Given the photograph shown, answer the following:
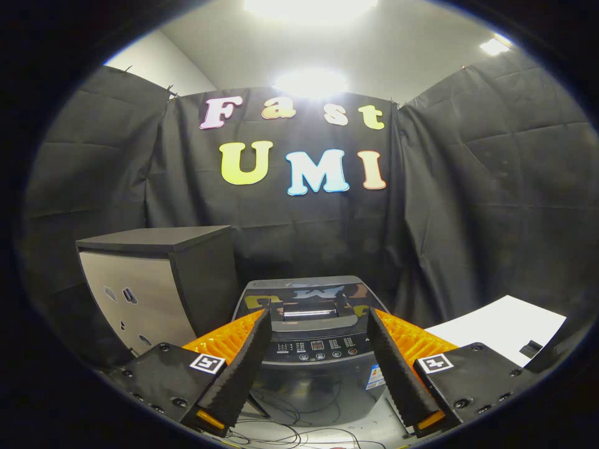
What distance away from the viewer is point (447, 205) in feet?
2.73

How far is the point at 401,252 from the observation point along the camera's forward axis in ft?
3.87

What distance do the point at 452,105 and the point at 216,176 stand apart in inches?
56.36

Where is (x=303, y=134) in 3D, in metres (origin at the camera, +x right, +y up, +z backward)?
(0.010, 0.639, -1.153)

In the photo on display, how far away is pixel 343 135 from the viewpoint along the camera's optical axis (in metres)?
1.18

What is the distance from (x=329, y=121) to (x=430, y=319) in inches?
59.54

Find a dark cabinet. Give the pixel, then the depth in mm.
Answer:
[160, 284], 280 mm

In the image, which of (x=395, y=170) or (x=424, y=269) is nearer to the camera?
(x=424, y=269)

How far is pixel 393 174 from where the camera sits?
119.5 cm

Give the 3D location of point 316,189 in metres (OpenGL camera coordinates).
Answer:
(0.093, 0.224, -1.132)

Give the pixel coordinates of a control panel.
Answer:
(319, 347)

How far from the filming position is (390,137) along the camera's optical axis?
1.22 meters

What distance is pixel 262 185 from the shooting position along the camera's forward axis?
1.13 meters

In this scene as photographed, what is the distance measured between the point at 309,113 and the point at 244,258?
110.6 centimetres

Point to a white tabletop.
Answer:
(496,331)

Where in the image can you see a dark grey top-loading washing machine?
[319,380]

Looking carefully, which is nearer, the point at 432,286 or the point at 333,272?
the point at 432,286

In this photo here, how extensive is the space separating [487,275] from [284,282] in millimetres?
849

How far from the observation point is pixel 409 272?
3.640 ft

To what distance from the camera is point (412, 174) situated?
1053mm

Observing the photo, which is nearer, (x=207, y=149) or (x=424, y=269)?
(x=424, y=269)
